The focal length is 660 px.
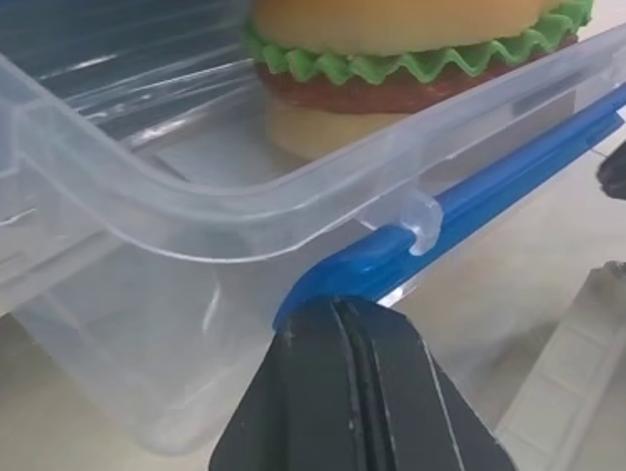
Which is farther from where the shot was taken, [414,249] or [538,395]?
[538,395]

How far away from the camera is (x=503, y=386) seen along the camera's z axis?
0.672ft

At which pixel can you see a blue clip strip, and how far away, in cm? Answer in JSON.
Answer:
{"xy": [459, 201], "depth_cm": 15.4}

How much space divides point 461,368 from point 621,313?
2.72 inches

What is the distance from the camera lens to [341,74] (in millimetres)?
196

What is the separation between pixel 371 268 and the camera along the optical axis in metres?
0.11

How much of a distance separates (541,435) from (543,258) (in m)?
0.09

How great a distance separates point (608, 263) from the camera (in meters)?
0.26

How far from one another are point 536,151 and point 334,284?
11.1 cm

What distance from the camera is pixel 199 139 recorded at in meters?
0.25

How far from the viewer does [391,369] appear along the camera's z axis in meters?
0.07

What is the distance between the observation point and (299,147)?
0.749 feet

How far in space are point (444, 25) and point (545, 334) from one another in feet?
0.36

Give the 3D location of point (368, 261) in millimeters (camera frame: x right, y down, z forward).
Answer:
(9, 4, 108)

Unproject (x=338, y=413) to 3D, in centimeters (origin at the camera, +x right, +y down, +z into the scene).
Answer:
(0.3, 1.8, 6.6)

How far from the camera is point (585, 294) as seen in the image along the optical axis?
0.783 ft

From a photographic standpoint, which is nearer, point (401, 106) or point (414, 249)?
point (414, 249)

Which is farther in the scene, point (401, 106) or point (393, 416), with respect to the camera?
point (401, 106)
